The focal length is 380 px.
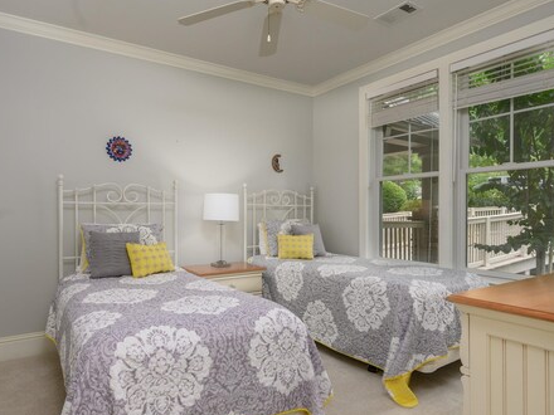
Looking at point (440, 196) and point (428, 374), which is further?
point (440, 196)

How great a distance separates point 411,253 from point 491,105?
1537mm

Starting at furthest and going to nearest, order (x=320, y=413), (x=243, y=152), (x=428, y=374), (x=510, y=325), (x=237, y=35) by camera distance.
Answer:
(x=243, y=152) → (x=237, y=35) → (x=428, y=374) → (x=320, y=413) → (x=510, y=325)

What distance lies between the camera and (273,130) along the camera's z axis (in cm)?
451

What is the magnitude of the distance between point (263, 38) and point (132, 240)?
176 centimetres

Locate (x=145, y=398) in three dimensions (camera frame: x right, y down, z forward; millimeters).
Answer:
(-512, 738, 1408)

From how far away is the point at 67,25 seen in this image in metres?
3.06

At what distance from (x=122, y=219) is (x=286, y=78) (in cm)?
247

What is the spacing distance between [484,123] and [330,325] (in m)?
2.16

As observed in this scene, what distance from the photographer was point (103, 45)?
3306 mm

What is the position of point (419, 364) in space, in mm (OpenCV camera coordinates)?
(881, 980, 2420)

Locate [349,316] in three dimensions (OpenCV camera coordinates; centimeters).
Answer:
(52, 81, 284)

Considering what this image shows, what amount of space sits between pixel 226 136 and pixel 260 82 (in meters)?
0.79

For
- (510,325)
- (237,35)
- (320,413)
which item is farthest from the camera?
(237,35)

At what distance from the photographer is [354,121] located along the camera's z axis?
4356mm

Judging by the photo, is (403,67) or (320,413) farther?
(403,67)

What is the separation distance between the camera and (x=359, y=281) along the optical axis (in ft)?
9.19

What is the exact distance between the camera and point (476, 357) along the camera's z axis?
4.08 feet

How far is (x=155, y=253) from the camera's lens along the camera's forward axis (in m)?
2.89

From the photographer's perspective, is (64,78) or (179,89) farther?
(179,89)

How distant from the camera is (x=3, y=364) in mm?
2744

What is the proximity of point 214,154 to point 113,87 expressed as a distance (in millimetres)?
1163

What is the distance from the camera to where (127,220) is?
3402 mm
